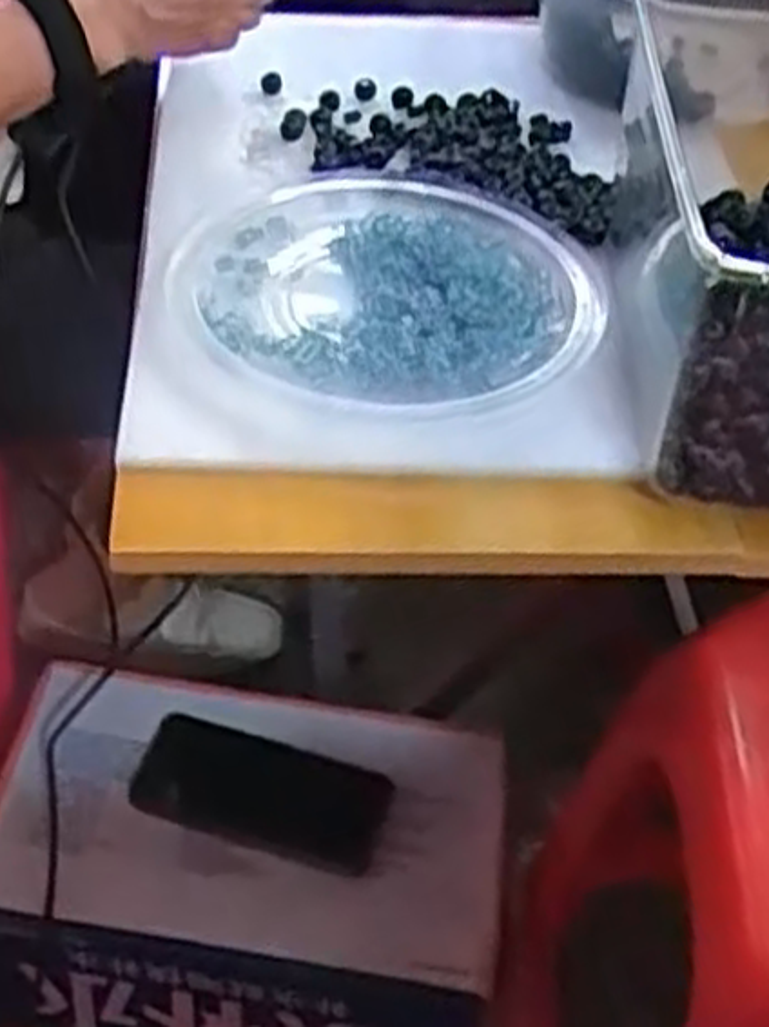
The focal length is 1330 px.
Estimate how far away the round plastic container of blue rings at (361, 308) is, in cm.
74.8
